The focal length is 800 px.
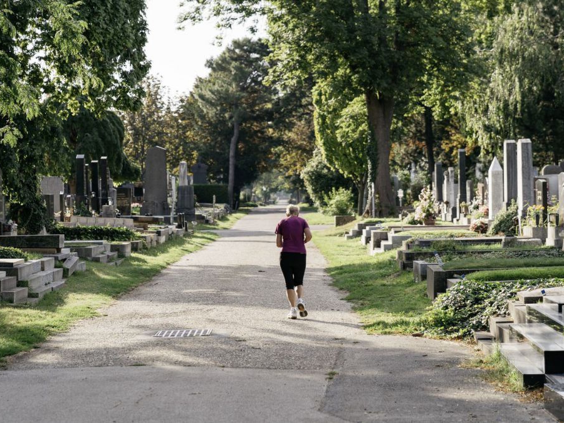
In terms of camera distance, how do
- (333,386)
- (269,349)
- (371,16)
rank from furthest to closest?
(371,16) → (269,349) → (333,386)

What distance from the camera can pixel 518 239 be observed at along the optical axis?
17632 millimetres

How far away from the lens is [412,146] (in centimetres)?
5461

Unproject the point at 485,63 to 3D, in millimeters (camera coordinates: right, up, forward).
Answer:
(9226, 6694, 35641)

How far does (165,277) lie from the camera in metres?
17.1

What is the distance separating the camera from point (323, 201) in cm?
6017

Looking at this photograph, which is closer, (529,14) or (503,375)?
(503,375)

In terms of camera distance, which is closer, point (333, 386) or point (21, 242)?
point (333, 386)

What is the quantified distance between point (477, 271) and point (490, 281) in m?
1.56

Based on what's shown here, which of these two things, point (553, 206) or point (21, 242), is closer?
point (21, 242)

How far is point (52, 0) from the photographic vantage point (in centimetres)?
1175

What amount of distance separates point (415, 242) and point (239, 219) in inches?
1563

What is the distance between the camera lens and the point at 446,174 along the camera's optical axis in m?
35.9

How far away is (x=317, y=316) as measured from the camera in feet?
37.6

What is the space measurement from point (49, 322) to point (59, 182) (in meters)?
15.1

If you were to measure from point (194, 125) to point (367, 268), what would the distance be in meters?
56.8

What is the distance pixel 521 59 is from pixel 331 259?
60.7 ft

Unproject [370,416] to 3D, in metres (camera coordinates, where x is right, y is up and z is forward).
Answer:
(0.66, -1.54, 5.94)

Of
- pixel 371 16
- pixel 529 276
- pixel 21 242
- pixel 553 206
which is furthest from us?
pixel 371 16

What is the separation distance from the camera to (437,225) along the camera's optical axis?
88.8 ft

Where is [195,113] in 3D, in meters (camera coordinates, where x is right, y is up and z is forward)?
(-7.75, 8.81, 72.19)

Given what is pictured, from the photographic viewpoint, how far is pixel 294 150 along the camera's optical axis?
72.1 meters

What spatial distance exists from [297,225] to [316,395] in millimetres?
4954
